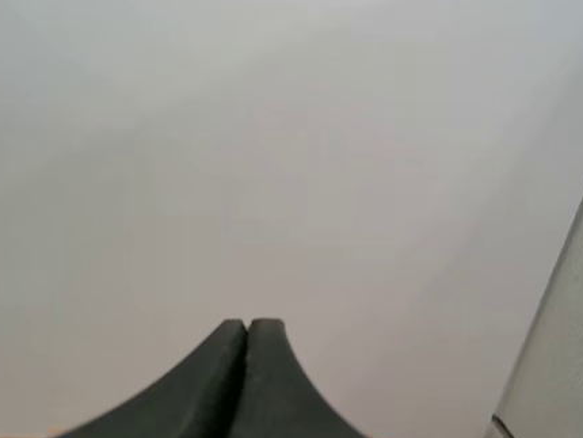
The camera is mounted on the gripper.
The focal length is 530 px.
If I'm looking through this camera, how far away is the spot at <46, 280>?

Looking through the camera, the spot at <46, 280> is about 44.8cm away.

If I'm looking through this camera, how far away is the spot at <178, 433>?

Looking through the camera, the spot at <178, 433> is about 6.4cm away.

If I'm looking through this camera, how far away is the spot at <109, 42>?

Looking through the camera, the spot at <109, 42> is about 38.4cm away.

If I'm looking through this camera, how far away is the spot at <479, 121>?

Looking through the camera, the spot at <479, 121> is about 46.0cm away.

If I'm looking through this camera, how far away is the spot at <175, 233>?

Looking through the camera, the spot at <175, 233> is about 45.2cm away.

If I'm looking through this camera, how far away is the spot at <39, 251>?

Looking through the camera, the spot at <39, 251> is about 43.7cm away.

